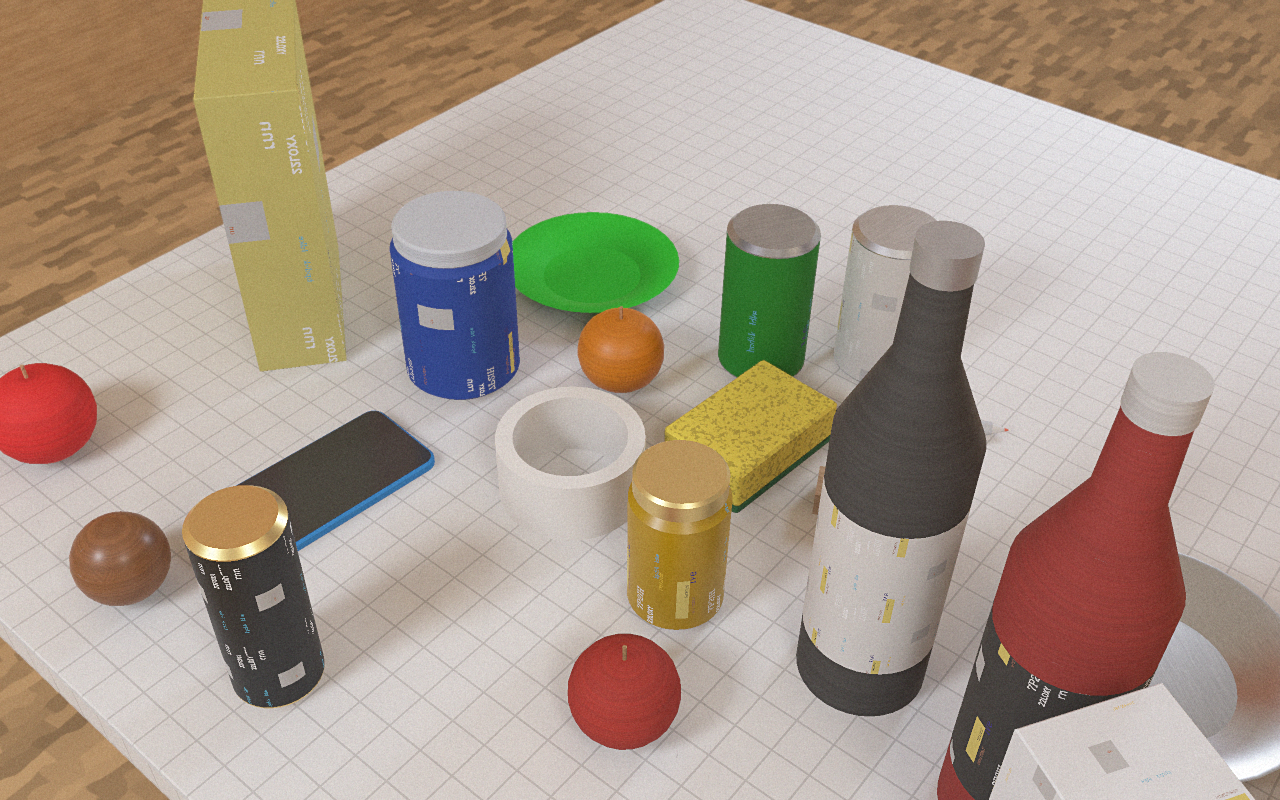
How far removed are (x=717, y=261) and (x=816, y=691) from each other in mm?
440

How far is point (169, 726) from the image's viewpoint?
0.701m

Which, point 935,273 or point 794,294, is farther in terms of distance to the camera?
point 794,294

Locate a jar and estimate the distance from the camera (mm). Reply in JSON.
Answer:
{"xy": [678, 534], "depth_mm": 694}

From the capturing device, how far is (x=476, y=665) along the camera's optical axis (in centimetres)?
73.6

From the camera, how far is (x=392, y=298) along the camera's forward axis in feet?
3.302

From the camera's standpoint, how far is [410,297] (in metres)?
0.856

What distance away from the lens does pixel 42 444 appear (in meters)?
0.823

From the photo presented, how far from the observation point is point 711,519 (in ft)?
2.294

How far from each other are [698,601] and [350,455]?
0.275 metres

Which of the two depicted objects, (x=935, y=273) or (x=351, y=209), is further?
(x=351, y=209)

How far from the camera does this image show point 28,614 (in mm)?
759

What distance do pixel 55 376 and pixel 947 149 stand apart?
2.661ft

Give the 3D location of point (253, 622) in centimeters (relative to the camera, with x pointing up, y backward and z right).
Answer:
(-11.7, -65.7, -20.4)

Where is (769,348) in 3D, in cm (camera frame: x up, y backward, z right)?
(3.7, -90.3, 9.4)

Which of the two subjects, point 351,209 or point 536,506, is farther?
point 351,209

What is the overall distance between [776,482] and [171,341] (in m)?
0.479

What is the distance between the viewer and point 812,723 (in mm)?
709
